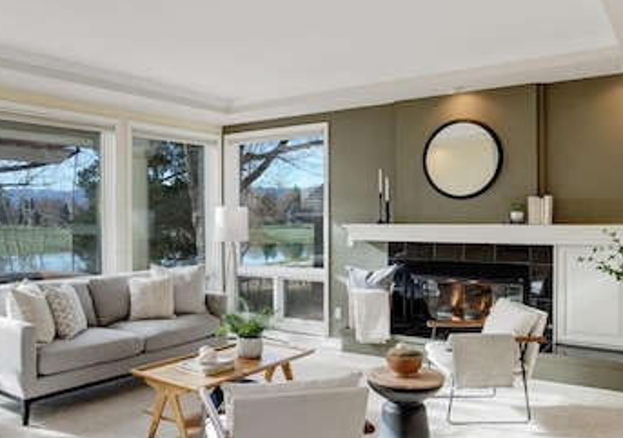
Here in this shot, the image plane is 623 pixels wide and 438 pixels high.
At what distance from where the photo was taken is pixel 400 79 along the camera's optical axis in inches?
225

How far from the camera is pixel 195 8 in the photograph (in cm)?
382

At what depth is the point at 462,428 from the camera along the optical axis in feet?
13.1

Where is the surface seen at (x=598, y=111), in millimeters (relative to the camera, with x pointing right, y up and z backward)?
(2346, 876, -5294)

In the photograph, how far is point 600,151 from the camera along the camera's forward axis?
5.29 meters

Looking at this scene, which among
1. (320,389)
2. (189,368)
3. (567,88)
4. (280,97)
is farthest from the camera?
(280,97)

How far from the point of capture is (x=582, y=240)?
512cm

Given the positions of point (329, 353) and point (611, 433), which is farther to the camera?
point (329, 353)

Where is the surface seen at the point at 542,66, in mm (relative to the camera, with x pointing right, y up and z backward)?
(1800, 1198, -5033)

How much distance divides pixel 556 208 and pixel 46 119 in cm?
464

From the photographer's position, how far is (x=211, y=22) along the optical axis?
13.5ft

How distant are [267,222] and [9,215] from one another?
301cm

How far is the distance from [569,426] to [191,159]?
485 centimetres

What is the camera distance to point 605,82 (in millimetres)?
5256

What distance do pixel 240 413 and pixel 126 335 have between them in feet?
8.83

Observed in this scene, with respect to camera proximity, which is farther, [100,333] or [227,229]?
[227,229]

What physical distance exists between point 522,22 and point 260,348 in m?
2.86

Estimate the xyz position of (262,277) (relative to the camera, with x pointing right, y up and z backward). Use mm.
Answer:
(-607, -706, -7180)

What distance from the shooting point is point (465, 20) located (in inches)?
168

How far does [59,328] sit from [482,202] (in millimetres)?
3862

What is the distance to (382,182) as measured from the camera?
633 centimetres

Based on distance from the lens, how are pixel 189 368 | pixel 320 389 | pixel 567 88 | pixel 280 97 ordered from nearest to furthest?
pixel 320 389, pixel 189 368, pixel 567 88, pixel 280 97

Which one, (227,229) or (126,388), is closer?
(126,388)
